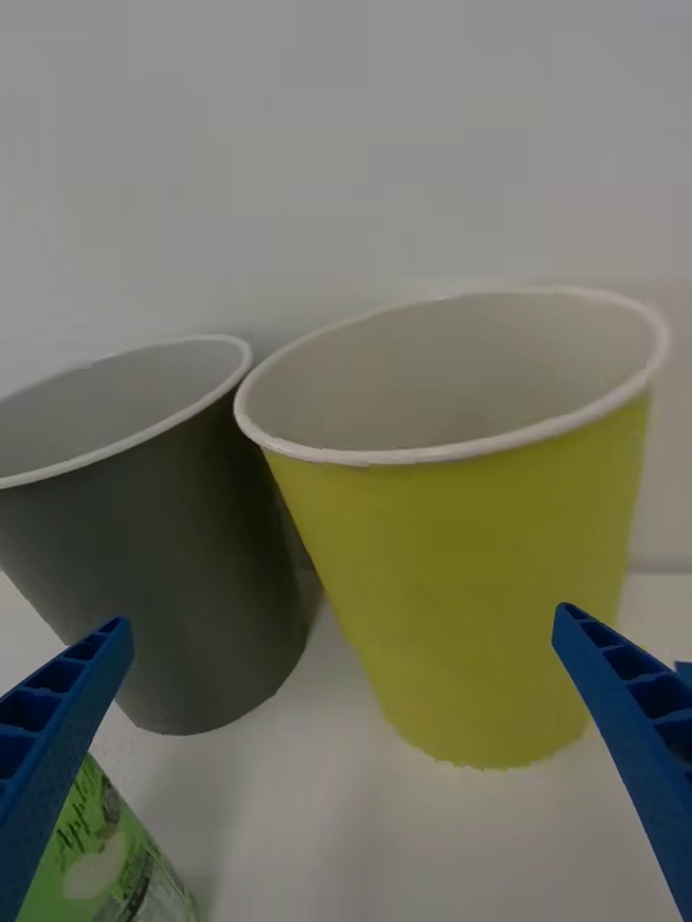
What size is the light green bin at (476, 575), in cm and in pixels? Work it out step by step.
Real size ≈ 27.3 cm
Opposite edges: (387, 717), (467, 294)
Size in pixels = √((467 - 387)² + (717 - 294)²) = 430 px
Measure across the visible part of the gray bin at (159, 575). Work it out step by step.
Real size ≈ 28.3 cm
Opposite edges: (98, 361), (203, 731)
Size in pixels = √((203 - 98)² + (731 - 361)²) = 385 px
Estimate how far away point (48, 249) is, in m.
0.43
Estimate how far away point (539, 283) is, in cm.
34.6
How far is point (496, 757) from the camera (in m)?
0.32
